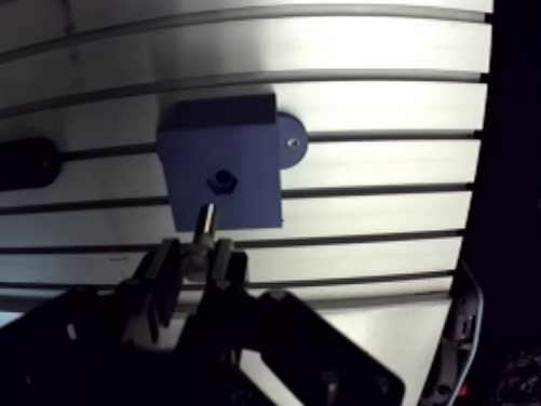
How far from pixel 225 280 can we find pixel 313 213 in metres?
0.22

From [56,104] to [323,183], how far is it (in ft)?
0.78

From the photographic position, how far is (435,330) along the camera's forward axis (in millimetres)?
418

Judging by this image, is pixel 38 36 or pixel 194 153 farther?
pixel 38 36

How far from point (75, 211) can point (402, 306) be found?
1.107ft

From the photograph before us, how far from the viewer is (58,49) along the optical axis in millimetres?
283

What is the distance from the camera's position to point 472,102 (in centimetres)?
30.4

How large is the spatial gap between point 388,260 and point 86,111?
304 mm

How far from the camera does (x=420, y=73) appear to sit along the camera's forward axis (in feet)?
0.99

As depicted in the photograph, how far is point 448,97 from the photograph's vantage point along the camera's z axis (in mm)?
303

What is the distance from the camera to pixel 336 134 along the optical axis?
32.9 centimetres

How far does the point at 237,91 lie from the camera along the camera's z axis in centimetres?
30.5

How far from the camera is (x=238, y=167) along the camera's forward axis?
26.0 centimetres

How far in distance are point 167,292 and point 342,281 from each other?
27.9cm

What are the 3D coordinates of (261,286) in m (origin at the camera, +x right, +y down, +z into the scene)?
(-0.009, 0.083, 0.406)

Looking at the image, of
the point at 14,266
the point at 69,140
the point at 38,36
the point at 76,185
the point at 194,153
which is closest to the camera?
the point at 194,153

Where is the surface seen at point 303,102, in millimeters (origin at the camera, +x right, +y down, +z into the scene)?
(25, -77, 309)

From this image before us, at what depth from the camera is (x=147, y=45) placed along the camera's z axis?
28.6 centimetres

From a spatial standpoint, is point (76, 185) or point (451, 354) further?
point (451, 354)

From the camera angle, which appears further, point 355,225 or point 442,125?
point 355,225

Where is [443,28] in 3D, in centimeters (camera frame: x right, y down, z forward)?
(13.1, -13.4, 27.5)

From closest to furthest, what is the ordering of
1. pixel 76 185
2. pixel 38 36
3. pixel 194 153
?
1. pixel 194 153
2. pixel 38 36
3. pixel 76 185

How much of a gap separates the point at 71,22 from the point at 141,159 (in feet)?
0.43
